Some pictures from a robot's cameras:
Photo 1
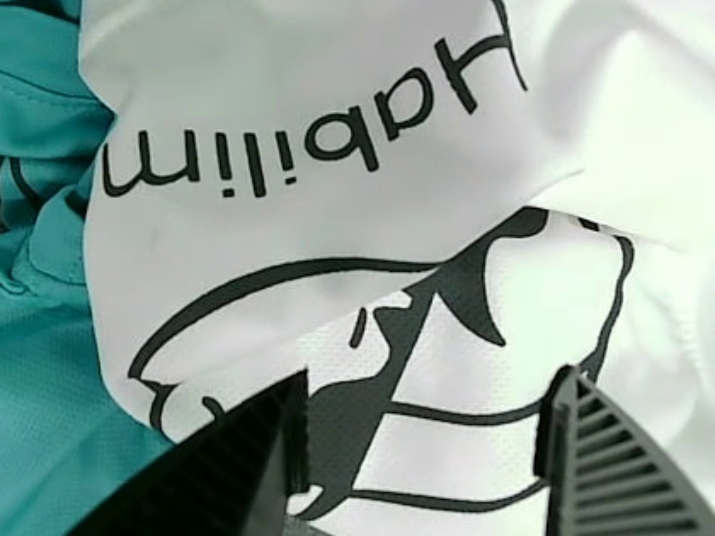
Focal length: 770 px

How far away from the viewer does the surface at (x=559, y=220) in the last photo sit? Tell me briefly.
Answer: I'd estimate 15.7 cm.
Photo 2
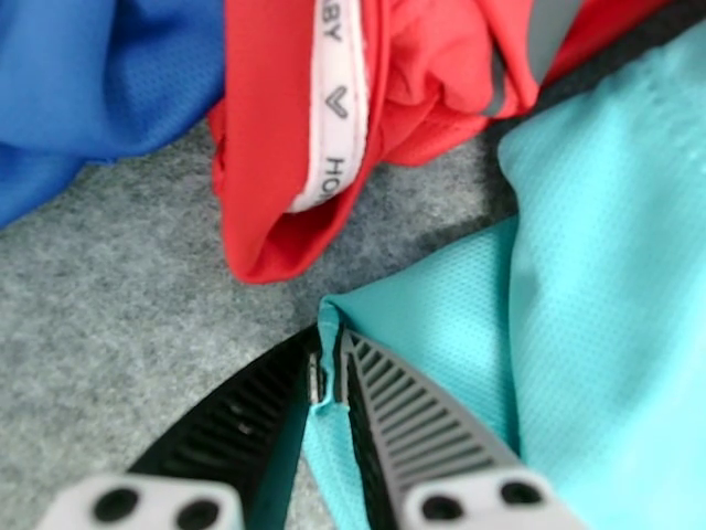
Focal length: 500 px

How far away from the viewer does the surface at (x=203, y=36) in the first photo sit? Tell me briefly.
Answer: Around 15.3 cm.
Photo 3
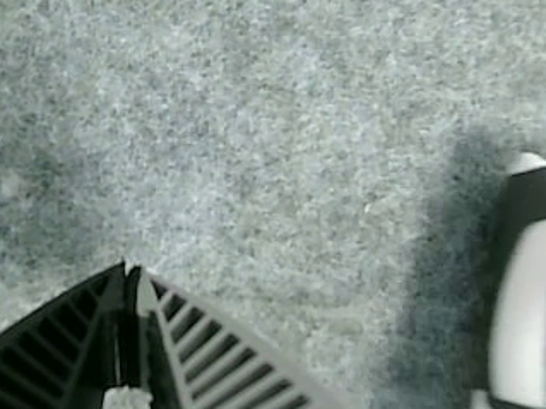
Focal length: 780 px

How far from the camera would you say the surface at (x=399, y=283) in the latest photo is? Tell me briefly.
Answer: Approximately 14.1 cm.
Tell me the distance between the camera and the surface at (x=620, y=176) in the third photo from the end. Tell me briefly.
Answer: I'd estimate 14.1 cm.
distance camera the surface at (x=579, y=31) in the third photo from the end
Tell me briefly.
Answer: Somewhere near 13.5 cm.
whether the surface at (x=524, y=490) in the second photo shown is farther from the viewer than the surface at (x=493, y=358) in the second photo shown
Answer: No.
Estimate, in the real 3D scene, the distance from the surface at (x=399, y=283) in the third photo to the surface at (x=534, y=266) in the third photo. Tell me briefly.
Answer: Around 2.2 cm.
